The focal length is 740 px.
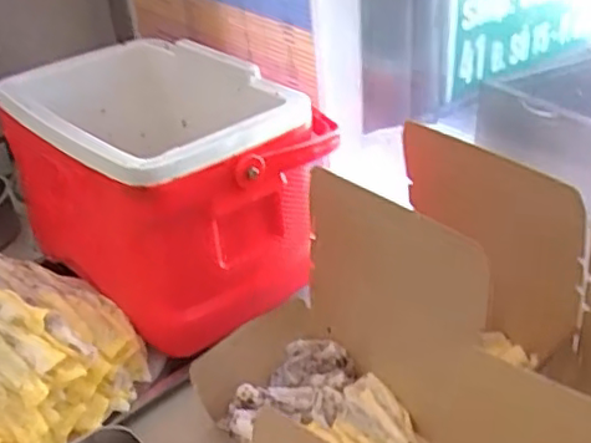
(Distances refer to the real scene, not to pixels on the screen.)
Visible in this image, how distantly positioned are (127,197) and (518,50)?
137.0 centimetres

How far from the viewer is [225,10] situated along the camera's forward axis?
2.721 ft

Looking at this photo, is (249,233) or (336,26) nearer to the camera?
(249,233)

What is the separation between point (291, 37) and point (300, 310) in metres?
0.287

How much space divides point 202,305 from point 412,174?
0.777 ft

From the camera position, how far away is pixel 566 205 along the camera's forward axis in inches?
22.74

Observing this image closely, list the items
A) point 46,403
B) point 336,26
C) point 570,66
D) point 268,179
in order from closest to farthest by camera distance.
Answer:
point 46,403
point 268,179
point 336,26
point 570,66

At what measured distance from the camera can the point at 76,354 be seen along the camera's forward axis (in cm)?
61.1

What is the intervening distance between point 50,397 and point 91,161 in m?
0.199

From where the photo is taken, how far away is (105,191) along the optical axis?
2.134ft

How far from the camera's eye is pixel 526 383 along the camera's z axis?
1.540 ft

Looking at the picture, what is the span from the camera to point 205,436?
652 millimetres

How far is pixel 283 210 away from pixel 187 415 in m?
0.208

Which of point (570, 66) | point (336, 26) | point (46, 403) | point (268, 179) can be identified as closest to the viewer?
point (46, 403)

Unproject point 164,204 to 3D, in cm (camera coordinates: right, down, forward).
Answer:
(-10.9, -1.4, 62.0)

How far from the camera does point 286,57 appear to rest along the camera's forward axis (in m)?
0.813

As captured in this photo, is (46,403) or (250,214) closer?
(46,403)

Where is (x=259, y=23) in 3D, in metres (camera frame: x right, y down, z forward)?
(-0.039, -0.213, 0.797)

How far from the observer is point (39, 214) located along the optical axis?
0.784m

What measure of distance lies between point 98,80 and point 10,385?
0.372 m

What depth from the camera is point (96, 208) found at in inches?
26.66

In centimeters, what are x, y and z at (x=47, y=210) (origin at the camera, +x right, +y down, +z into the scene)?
(-25.0, -1.1, 75.4)

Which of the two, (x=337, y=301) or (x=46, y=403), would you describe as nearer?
(x=46, y=403)
